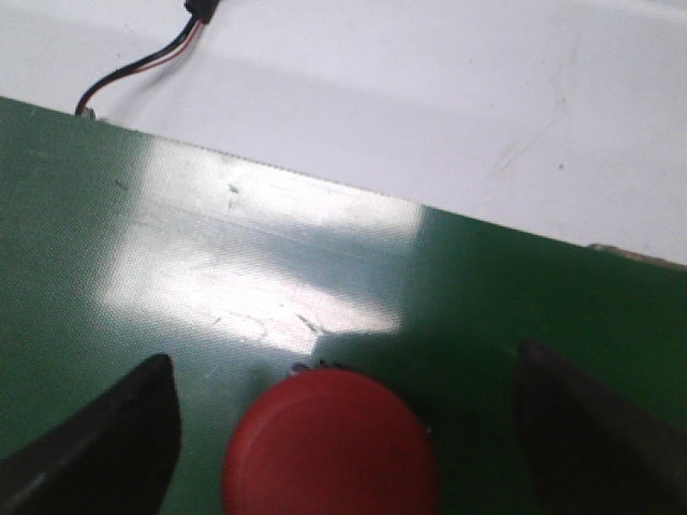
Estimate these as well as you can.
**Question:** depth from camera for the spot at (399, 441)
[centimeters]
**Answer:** 10.3 cm.

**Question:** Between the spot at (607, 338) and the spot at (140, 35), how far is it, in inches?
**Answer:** 10.3 in.

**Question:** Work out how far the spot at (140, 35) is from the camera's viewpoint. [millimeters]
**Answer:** 281 mm.

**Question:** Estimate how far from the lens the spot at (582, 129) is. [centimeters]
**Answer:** 25.6 cm.

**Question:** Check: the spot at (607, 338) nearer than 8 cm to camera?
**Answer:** No.

